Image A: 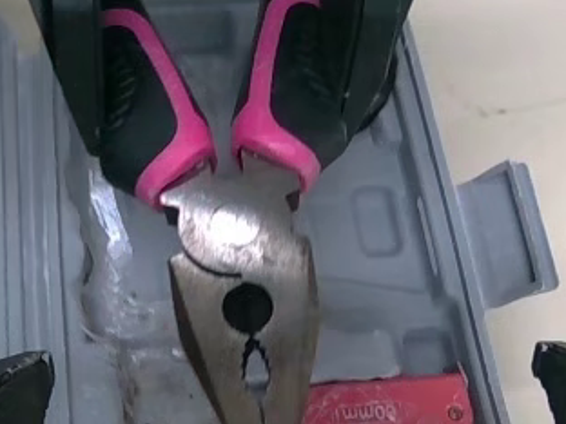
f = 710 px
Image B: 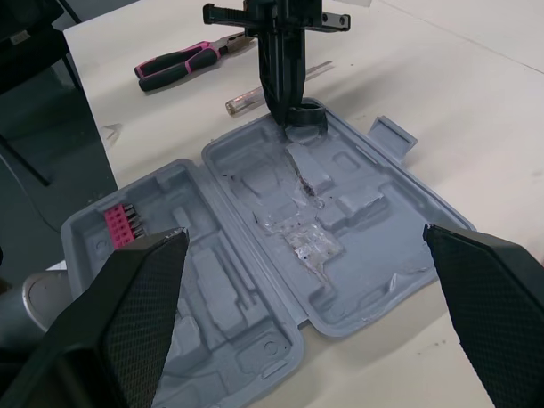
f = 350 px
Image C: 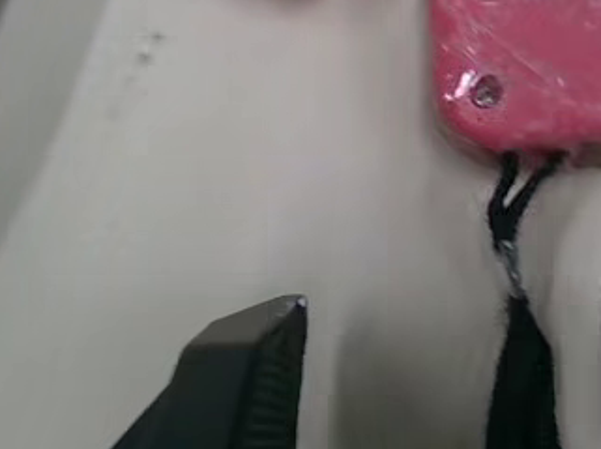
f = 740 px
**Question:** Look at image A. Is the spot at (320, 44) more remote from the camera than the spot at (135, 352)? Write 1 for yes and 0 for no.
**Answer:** 0

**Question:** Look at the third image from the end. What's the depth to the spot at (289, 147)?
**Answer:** The spot at (289, 147) has a depth from the camera of 135 mm.

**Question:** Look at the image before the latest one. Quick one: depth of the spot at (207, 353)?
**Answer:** From the lens, the spot at (207, 353) is about 209 mm away.

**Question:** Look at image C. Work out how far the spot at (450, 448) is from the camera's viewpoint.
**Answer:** The spot at (450, 448) has a depth from the camera of 104 mm.

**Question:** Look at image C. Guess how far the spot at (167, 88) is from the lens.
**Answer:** The camera is separated from the spot at (167, 88) by 135 mm.

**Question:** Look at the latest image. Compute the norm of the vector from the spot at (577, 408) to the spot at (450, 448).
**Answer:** The actual distance between the spot at (577, 408) and the spot at (450, 448) is close to 20 mm.

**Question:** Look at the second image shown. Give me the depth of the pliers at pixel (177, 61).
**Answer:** The camera's distance to the pliers at pixel (177, 61) comes out to 445 mm.

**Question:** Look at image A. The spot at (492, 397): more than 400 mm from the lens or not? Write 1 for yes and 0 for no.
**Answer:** 0

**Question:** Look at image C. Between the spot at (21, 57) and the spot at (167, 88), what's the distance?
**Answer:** In the real scene, the spot at (21, 57) and the spot at (167, 88) are separated by 28 mm, point to point.

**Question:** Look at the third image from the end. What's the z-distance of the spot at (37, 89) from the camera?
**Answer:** The camera sees the spot at (37, 89) at a depth of 229 mm.

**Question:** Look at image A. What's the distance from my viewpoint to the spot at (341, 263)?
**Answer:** The spot at (341, 263) lies at roughly 218 mm from the camera.

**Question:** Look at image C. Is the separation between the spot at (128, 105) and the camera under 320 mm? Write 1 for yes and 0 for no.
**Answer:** 1

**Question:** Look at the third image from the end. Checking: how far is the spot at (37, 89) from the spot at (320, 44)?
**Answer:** distance from the spot at (37, 89) to the spot at (320, 44) is roughly 121 mm

